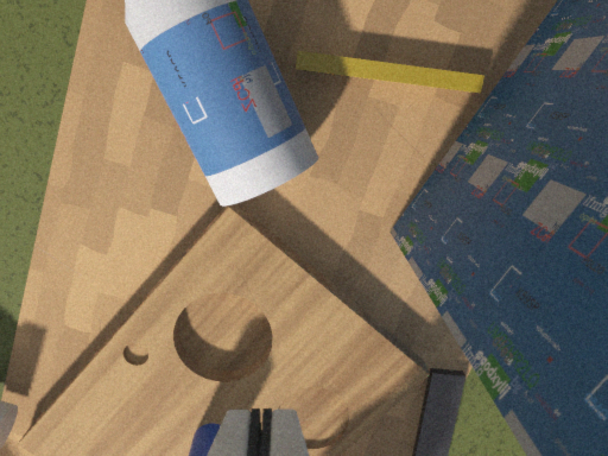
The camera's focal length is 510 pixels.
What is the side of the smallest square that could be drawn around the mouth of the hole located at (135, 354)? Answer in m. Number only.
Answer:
0.014
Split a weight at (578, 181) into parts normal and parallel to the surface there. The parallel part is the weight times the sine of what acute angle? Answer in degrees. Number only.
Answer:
90
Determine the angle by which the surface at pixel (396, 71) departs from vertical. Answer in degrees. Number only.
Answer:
90
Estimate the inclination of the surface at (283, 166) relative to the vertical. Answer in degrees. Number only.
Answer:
65
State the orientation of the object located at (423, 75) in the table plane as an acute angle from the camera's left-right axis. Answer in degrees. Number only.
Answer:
7
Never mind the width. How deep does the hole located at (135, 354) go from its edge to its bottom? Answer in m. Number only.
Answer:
0.003
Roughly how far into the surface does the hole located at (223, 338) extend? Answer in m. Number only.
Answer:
0.011
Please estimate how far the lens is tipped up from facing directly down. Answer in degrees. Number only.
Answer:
17
